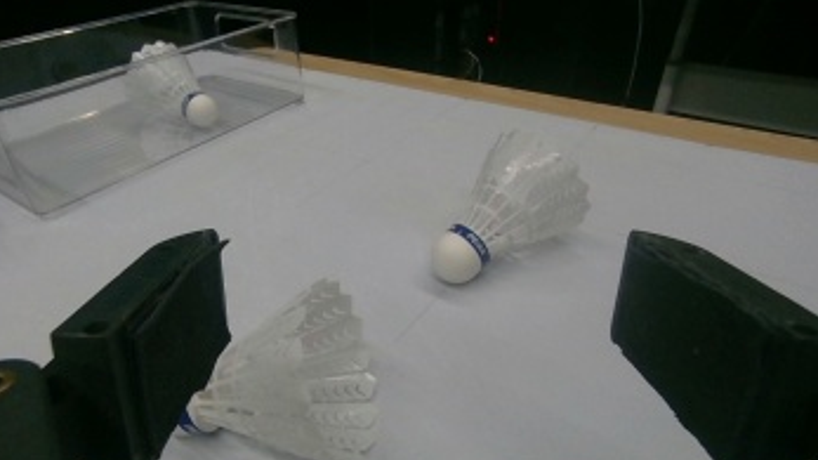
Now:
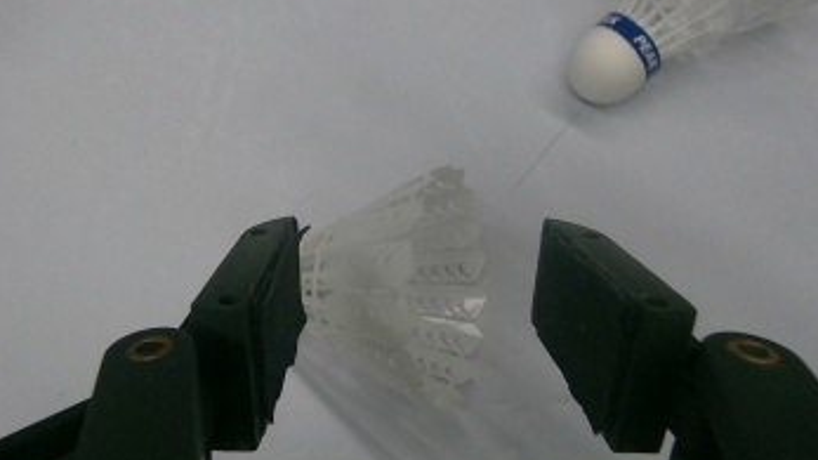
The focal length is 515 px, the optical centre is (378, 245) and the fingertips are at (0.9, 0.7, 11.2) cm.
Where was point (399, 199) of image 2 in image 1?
[288, 309]
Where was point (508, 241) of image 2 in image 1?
[395, 371]
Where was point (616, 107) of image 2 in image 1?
[468, 286]
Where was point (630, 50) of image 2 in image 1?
[466, 243]
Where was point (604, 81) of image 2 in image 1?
[454, 265]
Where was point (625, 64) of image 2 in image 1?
[465, 252]
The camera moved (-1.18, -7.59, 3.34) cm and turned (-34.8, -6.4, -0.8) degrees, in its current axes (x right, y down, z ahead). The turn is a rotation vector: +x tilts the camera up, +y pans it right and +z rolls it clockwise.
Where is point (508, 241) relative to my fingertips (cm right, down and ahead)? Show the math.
Same point in image 1: (395, 371)
Lens distortion: small
With the camera's turn undone = (395, 371) rotated by (34.8, 6.4, 0.8) degrees = (457, 47)
Shift in y = 47 - 241 = -194 px
Pixels from centre = 47 - 245 = -198 px
Depth = (focal length × move down - pixels from centre × move ahead) / shift = (515 × (-7.59) - (-198) × 3.34) / (-194) = (-3908.85 - (-661.32)) / (-194) = -3247.53 / (-194) = 16.7 cm
Right of the camera = (x - centre x) × depth / focal length = (508 - 378) × 16.7 / 515 = 4.2 cm
Down from the camera = (y - centre y) × depth / focal length = (241 - 245) × 16.7 / 515 = -0.1 cm
From the fingertips = (right, down, depth) - fingertips = (4.2, -0.1, 16.7) - (0.9, 0.7, 11.2) = (3.3, -0.8, 5.5) cm
If I closed now, would that point be between the fingertips? no
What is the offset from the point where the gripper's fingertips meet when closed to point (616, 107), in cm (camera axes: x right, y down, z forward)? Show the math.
Same point in image 1: (468, 286)
Lens distortion: small
With the camera's turn undone = (468, 286) rotated by (34.8, 6.4, 0.8) degrees = (552, -58)
Shift in y = -58 - 107 = -165 px
Pixels from centre = -58 - 245 = -303 px
Depth = (focal length × move down - pixels from centre × move ahead) / shift = (515 × (-7.59) - (-303) × 3.34) / (-165) = (-3908.85 - (-1012.02)) / (-165) = -2896.83 / (-165) = 17.6 cm
Right of the camera = (x - centre x) × depth / focal length = (616 - 378) × 17.6 / 515 = 8.1 cm
Down from the camera = (y - centre y) × depth / focal length = (107 - 245) × 17.6 / 515 = -4.7 cm
From the fingertips = (right, down, depth) - fingertips = (8.1, -4.7, 17.6) - (0.9, 0.7, 11.2) = (7.2, -5.4, 6.4) cm
If I closed now, would that point be between the fingertips? no
